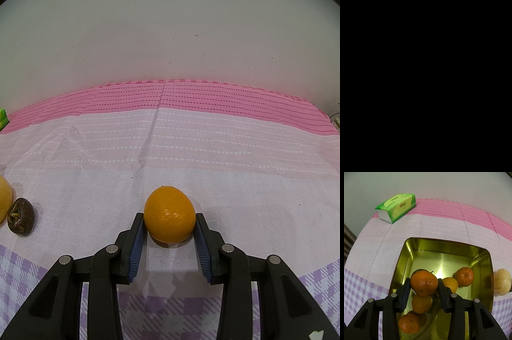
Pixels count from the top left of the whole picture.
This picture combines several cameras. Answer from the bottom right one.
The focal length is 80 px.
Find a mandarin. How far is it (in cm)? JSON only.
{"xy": [424, 283], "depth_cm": 9.2}
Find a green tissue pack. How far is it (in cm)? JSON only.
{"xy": [396, 207], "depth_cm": 20.0}
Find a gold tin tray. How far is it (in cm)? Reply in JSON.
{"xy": [443, 245], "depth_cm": 14.7}
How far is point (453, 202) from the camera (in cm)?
27.0
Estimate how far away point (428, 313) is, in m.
0.13
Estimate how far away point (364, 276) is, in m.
0.16
